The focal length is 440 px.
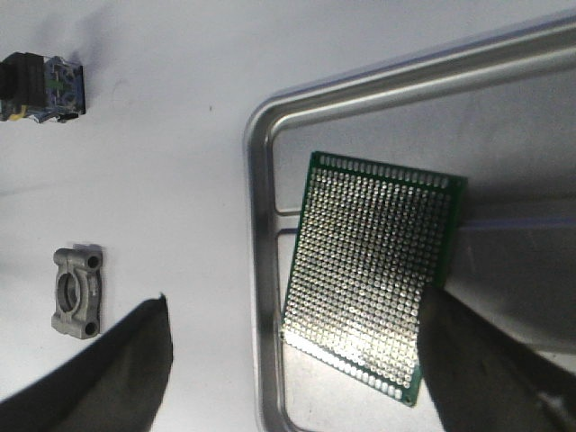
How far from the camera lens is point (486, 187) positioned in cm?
14.1

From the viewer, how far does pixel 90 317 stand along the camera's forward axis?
27.1 cm

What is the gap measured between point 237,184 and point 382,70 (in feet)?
0.28

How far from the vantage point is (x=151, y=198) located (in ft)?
0.81

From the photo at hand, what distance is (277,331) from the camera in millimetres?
190

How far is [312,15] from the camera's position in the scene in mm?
183

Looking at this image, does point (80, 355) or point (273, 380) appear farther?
point (273, 380)

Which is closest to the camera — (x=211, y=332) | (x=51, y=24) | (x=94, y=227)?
(x=211, y=332)

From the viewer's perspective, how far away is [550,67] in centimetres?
13.0

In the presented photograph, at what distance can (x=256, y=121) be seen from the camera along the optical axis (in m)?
0.19

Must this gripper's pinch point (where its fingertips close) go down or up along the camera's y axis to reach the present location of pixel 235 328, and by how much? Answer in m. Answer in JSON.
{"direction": "down", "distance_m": 0.025}

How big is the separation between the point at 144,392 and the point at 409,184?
0.10 meters

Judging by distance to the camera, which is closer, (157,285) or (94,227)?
(157,285)

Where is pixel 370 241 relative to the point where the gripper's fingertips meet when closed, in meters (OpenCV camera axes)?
(0.028, -0.019, 0.045)

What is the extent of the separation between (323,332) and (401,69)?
0.10 metres

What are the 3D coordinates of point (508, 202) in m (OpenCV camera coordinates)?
(0.069, -0.001, 0.137)

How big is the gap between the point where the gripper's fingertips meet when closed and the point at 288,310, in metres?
0.07

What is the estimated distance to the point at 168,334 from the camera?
0.12m

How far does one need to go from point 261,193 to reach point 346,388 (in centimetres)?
8.5

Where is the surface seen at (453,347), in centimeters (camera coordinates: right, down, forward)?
(3.5, 3.0, 9.4)

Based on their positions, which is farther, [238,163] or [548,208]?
[238,163]

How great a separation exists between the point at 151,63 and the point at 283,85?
9.6 centimetres

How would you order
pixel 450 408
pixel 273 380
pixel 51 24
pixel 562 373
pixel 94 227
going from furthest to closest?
pixel 51 24, pixel 94 227, pixel 273 380, pixel 450 408, pixel 562 373

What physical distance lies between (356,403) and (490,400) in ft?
0.32

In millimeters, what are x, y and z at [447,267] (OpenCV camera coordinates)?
(53, 20, 146)

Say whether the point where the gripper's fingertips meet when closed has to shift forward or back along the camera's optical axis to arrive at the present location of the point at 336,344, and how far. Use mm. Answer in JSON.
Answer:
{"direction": "forward", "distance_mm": 54}

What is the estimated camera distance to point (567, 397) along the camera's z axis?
67 mm
